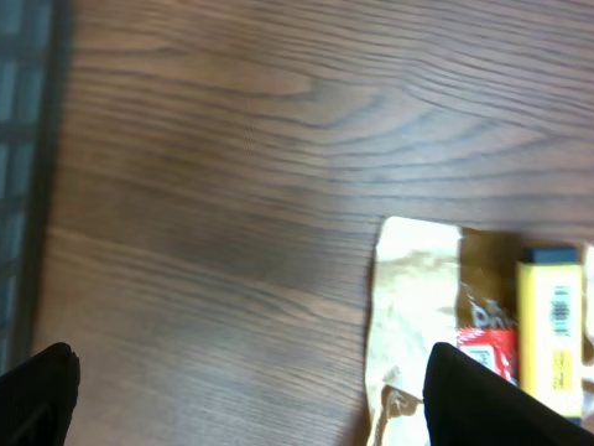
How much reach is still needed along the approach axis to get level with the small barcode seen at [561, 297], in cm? 8.6 cm
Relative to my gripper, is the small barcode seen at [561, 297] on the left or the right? right
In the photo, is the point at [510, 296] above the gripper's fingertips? yes
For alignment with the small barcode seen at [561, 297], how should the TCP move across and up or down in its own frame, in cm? 15.3 cm to the right; 4.4 cm down
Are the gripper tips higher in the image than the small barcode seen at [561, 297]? no
